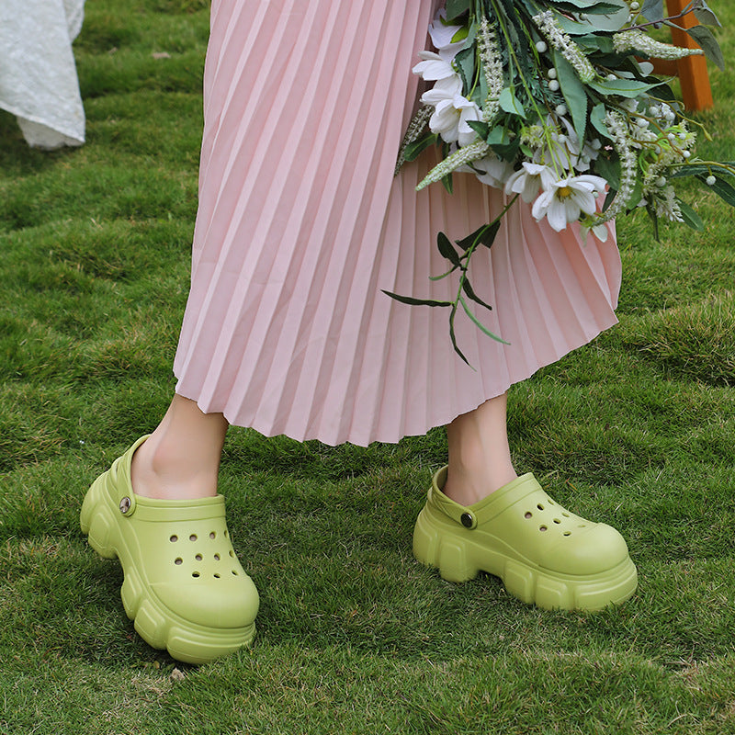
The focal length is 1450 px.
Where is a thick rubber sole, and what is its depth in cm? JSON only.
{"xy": [520, 573], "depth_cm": 161.9}
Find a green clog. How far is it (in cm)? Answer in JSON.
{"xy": [172, 567], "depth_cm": 154.4}
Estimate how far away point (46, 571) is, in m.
1.66
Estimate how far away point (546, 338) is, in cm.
165.3
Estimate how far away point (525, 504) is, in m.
1.62
